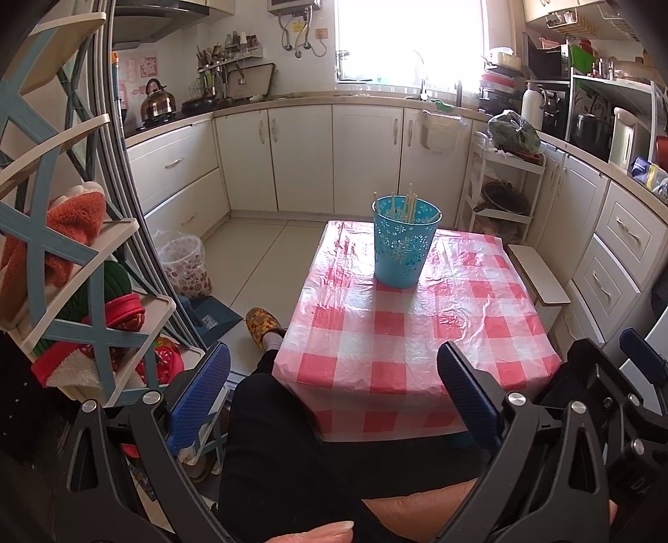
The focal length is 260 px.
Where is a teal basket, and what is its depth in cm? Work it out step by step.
Location: (402, 246)
Opposite edges: (374, 242), (431, 242)
Size in pixels = 431 − 374 = 57 px
Physical size ≈ 11.0 cm
Distance from the camera = focal length × physical size / size in pixels = 260 × 11.0 / 57 = 50.2 cm
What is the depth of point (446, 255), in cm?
61.7
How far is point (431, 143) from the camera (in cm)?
107.5
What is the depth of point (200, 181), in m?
1.300
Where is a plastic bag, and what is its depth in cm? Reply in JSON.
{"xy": [179, 251], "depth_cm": 101.1}
